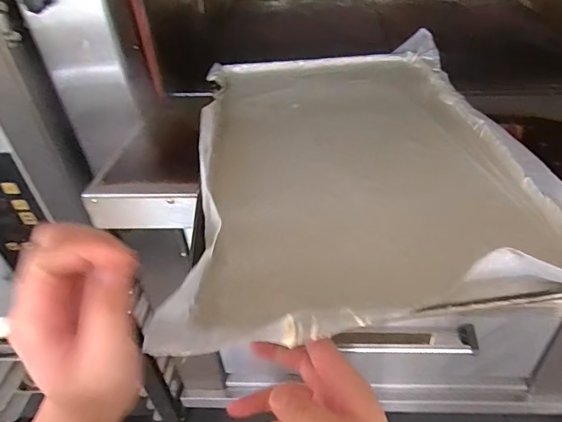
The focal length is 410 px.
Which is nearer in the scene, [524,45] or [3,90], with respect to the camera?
[3,90]

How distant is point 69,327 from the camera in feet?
0.879

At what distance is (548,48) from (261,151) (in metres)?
0.798

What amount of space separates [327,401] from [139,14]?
0.678 meters

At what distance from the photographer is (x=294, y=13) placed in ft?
3.970

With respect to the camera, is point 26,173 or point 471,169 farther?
point 26,173

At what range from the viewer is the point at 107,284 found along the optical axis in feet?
0.881

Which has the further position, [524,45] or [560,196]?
[524,45]

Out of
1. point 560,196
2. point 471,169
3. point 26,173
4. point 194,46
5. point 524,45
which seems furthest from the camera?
point 524,45

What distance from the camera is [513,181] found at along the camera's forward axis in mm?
477

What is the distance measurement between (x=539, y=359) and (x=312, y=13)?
4.028ft

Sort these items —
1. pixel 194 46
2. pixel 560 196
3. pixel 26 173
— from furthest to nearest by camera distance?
pixel 194 46 > pixel 26 173 > pixel 560 196

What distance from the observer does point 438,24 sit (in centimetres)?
111.8

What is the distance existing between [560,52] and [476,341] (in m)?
0.739

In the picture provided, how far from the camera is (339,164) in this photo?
0.555 m

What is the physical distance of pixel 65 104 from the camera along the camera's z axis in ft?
2.463

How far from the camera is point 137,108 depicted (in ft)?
2.552

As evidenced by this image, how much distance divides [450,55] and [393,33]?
0.179 m

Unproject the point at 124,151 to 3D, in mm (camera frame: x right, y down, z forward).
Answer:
(-235, -90, 649)

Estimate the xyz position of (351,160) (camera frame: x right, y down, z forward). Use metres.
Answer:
(0.099, -0.069, 0.560)

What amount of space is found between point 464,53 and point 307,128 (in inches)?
26.49

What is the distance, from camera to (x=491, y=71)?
99.5 cm

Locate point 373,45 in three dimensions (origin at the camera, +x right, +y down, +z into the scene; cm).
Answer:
(26.7, -47.1, 114.9)
